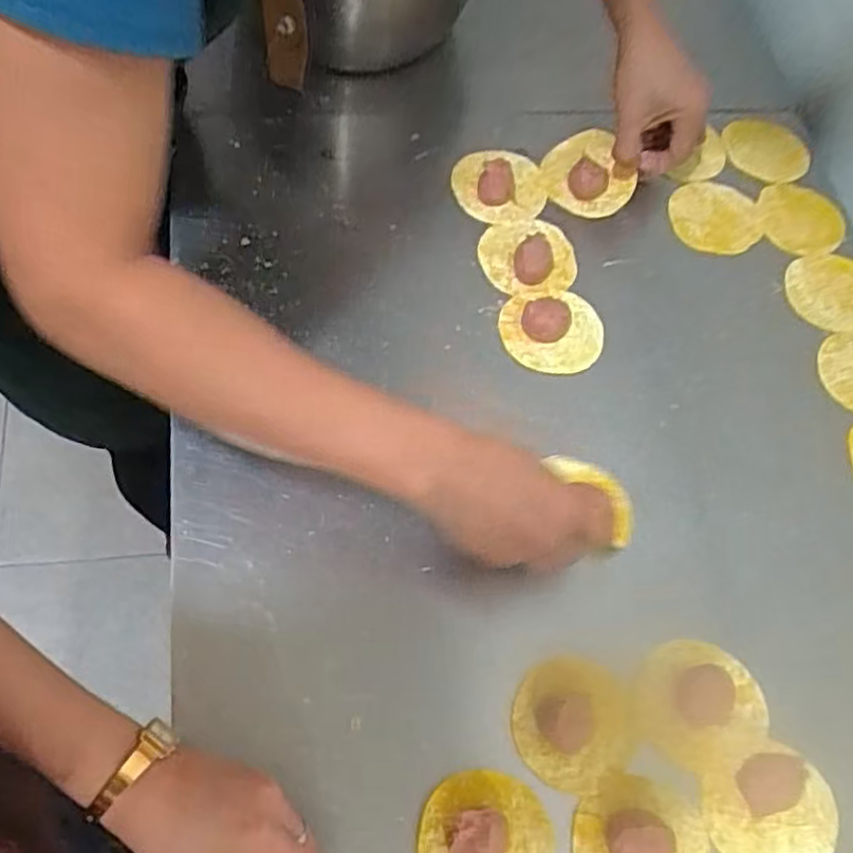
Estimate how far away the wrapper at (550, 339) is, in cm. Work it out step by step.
Edge pixels: (498, 333), (604, 333)
Actual span ≈ 8.5 cm
Apparent span = 604 − 498 = 106 px
Focal length ≈ 720 px
Distance from the camera = focal length × actual span / apparent span = 720 × 8.5 / 106 = 57.7 cm
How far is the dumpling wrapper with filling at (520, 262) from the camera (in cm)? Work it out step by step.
Edge pixels: (476, 257), (575, 257)
Actual span ≈ 8.3 cm
Apparent span = 575 − 476 = 99 px
Distance from the camera = focal length × actual span / apparent span = 720 × 8.3 / 99 = 60.4 cm
